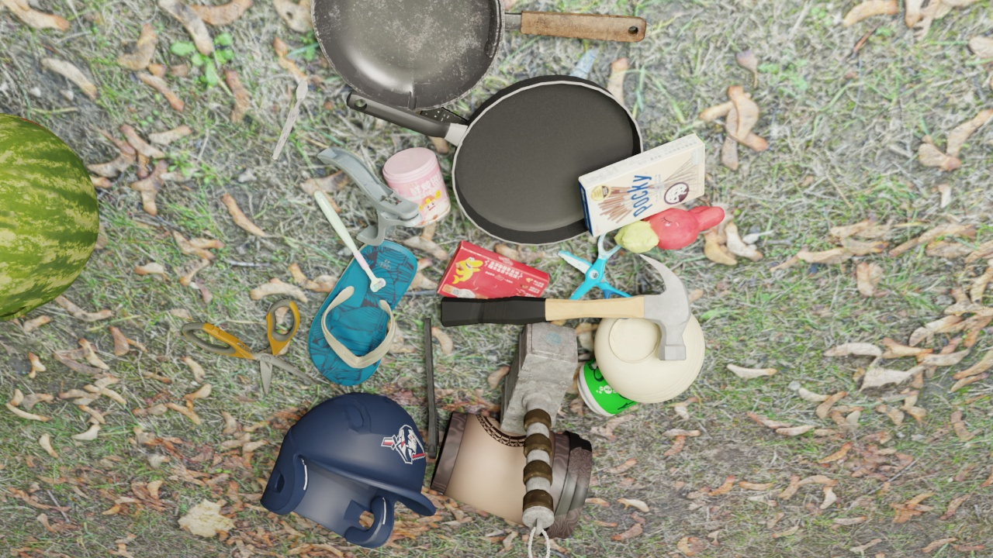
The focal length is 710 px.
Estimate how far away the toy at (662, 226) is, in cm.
88.0
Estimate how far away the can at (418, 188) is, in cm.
87.0
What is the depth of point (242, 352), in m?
1.083
